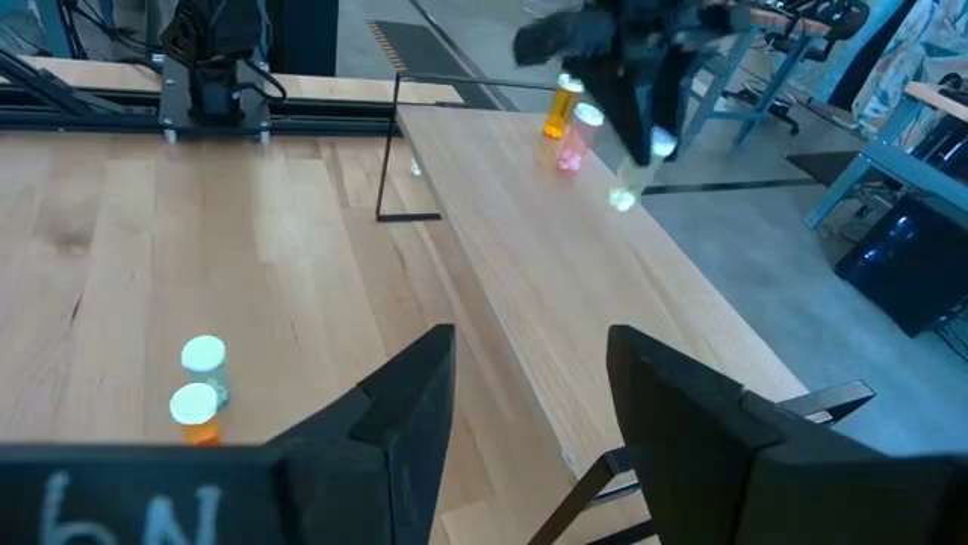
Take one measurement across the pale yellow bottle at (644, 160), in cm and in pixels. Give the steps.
Actual size ≈ 7.1 cm
Edge pixels: (613, 206), (666, 130)
Size in the image = sqrt((666 - 613)^2 + (206 - 130)^2) = 93 px
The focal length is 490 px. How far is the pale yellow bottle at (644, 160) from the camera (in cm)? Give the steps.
Depth = focal length * actual size / size in the image = 490 * 7.1 / 93 = 37.4 cm
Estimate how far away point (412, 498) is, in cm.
7.7
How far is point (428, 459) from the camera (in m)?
0.086
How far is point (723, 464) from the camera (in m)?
0.062
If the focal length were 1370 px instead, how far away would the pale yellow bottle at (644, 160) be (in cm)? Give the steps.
Depth = focal length * actual size / size in the image = 1370 * 7.1 / 93 = 104.6 cm
